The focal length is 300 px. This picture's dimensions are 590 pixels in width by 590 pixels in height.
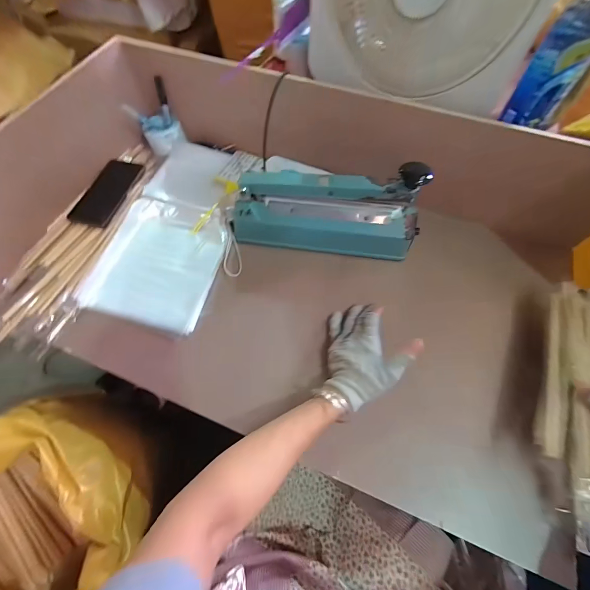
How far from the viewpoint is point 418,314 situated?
571 mm

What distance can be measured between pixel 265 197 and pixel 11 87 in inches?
32.00

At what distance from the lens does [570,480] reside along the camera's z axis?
356 millimetres

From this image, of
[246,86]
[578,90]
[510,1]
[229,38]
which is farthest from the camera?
[229,38]

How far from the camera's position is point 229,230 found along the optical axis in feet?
1.781

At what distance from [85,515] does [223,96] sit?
0.723 m

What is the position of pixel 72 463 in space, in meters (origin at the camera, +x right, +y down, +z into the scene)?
(-0.330, 0.250, 0.441)

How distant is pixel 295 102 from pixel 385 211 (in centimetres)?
32.5

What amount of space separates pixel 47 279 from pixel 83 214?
5.29 inches

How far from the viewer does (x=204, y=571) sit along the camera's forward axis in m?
0.241

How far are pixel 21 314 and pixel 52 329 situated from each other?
0.049 metres

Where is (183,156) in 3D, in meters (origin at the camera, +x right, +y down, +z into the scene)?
(-0.240, -0.298, 0.637)

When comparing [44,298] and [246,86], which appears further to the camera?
[246,86]

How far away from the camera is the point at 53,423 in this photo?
0.466 m

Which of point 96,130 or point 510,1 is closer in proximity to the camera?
point 510,1

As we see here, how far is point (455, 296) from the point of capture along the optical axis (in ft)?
1.716

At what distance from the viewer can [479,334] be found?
489 millimetres

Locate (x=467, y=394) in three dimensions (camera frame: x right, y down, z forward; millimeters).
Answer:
(286, 164, 493)

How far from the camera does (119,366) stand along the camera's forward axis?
435mm

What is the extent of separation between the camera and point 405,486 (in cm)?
53.0

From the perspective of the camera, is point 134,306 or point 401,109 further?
point 401,109

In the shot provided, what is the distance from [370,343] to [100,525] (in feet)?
1.456

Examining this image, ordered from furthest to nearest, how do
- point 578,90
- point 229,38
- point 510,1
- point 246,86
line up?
point 229,38
point 246,86
point 578,90
point 510,1
